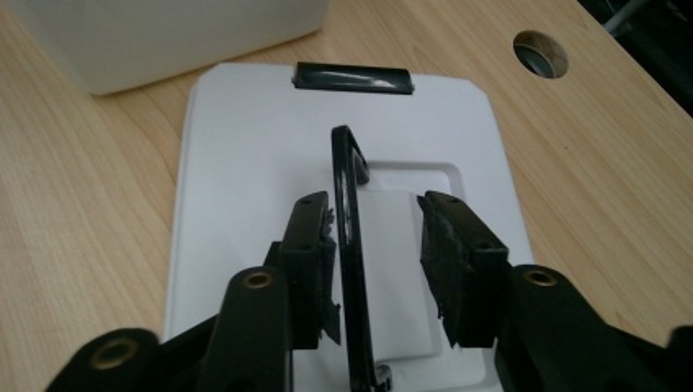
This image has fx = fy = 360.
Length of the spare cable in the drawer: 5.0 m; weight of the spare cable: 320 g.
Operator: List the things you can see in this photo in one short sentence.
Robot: There is a white lid with a black handle and a black clip, part of a white container, a round hole in the wooden table, and a black gripper.
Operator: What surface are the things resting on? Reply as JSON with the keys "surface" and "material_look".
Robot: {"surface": "table or desk top", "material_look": "light wood grain"}
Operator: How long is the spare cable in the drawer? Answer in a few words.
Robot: 5.0 m
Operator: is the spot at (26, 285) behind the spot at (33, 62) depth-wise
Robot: no
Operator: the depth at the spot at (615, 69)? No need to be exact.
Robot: From where the picture was taken, the spot at (615, 69) is about 294 mm away.
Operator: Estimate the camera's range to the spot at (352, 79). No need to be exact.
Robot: The estimated depth of the spot at (352, 79) from the camera is 199 mm.
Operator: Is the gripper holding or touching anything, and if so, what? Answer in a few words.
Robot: A black handle is between its jaws, but not clearly gripped.
